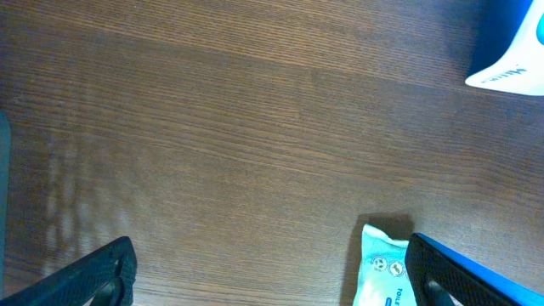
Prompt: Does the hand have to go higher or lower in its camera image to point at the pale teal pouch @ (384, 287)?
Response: Down

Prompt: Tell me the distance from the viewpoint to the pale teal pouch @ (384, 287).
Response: Roughly 10.5 inches

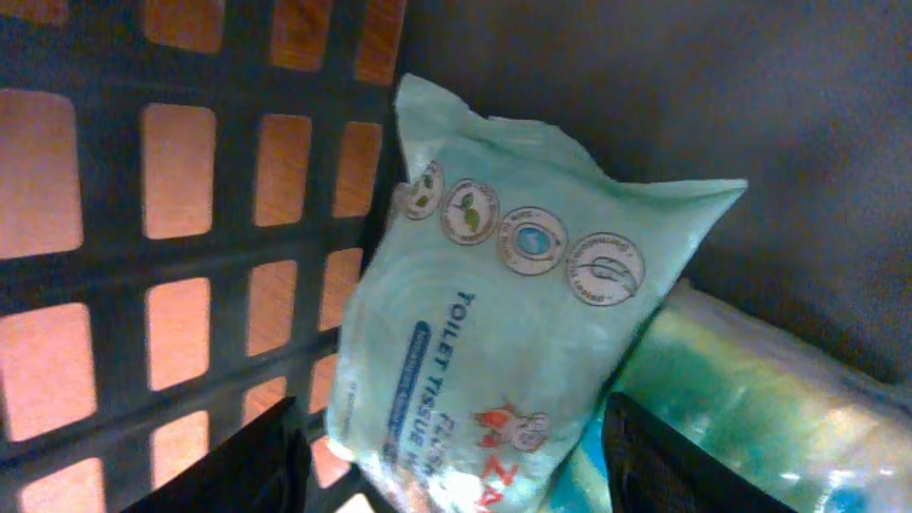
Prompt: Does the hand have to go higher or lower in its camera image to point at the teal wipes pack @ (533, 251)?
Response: Up

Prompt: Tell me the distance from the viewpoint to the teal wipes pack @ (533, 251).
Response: Roughly 3.7 inches

